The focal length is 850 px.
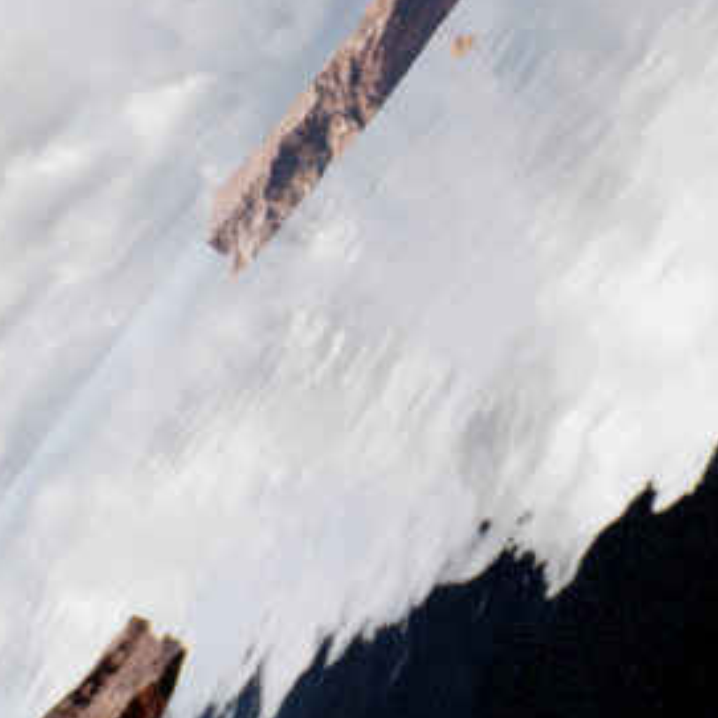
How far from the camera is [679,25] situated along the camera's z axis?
6806 centimetres

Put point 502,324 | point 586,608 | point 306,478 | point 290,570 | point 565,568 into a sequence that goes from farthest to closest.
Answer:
point 306,478 → point 290,570 → point 502,324 → point 565,568 → point 586,608

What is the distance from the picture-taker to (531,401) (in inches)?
2158

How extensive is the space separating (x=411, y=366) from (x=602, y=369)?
28566 millimetres

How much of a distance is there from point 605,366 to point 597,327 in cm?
406

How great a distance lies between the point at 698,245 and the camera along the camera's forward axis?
1878 inches

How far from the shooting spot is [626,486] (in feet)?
138

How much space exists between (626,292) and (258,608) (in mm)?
41567

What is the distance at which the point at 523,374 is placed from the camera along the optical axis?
2271 inches

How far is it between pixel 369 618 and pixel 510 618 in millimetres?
14889

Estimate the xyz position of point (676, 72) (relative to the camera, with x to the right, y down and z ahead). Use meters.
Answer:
(25.76, -23.00, 63.20)

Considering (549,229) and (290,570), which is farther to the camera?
(290,570)

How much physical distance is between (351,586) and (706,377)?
1228 inches

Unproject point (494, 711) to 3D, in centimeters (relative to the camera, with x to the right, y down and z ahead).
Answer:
(661, 1595, 4212)

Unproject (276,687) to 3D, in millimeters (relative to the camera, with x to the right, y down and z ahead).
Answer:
(-5059, 21866, 63786)

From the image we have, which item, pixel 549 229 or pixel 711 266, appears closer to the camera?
pixel 711 266

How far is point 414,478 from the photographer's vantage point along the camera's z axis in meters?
63.4

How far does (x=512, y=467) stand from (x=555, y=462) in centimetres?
410

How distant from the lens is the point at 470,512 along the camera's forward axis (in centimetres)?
5380

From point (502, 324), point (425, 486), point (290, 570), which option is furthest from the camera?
point (290, 570)

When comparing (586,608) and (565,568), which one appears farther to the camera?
(565,568)

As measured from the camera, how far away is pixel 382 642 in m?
54.6

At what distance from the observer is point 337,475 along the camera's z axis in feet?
252
